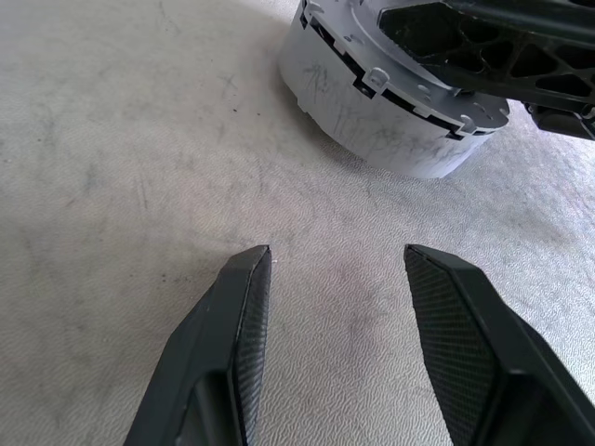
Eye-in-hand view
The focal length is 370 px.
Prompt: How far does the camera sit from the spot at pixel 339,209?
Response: 0.129 meters.

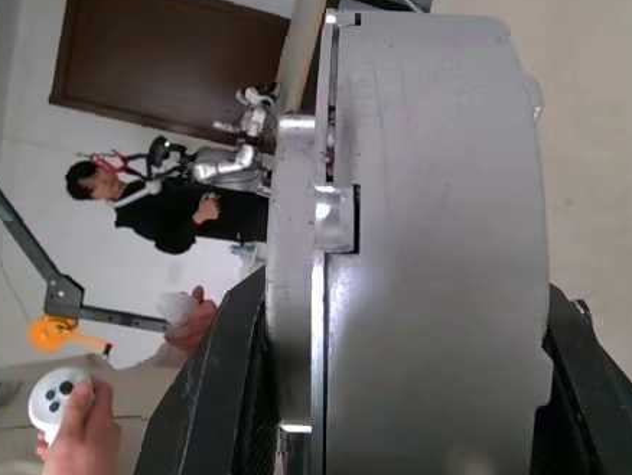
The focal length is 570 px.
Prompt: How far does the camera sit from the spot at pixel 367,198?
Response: 0.069 meters.

